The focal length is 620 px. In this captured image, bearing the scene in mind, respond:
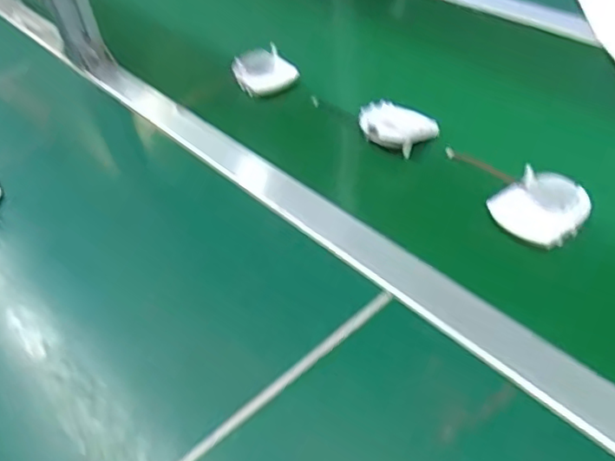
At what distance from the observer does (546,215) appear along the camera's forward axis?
1.677 ft

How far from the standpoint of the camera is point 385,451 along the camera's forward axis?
396mm

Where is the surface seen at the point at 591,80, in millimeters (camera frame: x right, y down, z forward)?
(326, -173, 710)

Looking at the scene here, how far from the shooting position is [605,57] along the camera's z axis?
694 mm

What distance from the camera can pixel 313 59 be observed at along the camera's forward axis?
3.651 feet

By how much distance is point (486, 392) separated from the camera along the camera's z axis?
406 millimetres

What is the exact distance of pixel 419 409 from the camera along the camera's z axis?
404 mm

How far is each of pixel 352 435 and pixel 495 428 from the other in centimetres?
9.3

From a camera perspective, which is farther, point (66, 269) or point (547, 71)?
point (547, 71)

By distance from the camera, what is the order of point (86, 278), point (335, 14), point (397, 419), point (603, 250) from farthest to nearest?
point (335, 14), point (603, 250), point (86, 278), point (397, 419)

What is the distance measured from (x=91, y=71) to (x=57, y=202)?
0.247 m

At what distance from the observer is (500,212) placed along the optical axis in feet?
1.694

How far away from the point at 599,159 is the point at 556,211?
23.9cm

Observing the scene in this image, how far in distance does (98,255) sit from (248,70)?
0.286 meters

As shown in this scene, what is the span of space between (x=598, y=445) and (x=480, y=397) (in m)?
0.074

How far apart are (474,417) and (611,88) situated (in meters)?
0.454

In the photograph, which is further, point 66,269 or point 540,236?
point 66,269

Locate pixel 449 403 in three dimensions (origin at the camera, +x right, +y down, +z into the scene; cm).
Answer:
(9.4, 11.4, 40.5)

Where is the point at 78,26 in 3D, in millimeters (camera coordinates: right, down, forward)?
(-292, -260, 783)

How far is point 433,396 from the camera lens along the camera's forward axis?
0.407 meters

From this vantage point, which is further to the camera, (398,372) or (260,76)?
(260,76)

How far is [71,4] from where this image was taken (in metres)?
0.767

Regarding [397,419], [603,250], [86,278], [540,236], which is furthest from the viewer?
[603,250]
